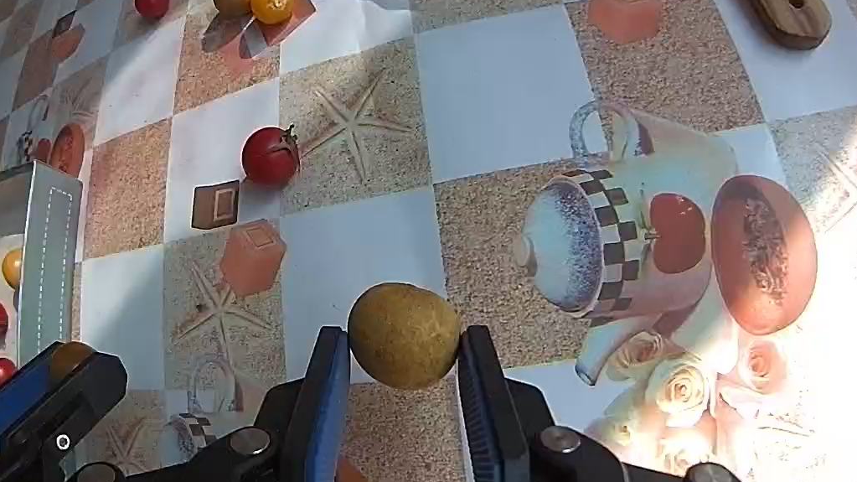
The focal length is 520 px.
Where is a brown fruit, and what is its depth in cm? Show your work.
Position in the image: (402, 328)
Edge pixels: (392, 385), (412, 285)
Size in pixels = sqrt((412 - 392)^2 + (385 - 285)^2) = 102 px
Actual size: about 2.4 cm
Depth = focal length * actual size / size in pixels = 520 * 2.4 / 102 = 12.2 cm
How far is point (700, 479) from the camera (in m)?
0.060
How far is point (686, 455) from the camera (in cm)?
13.2
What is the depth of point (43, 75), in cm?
30.4
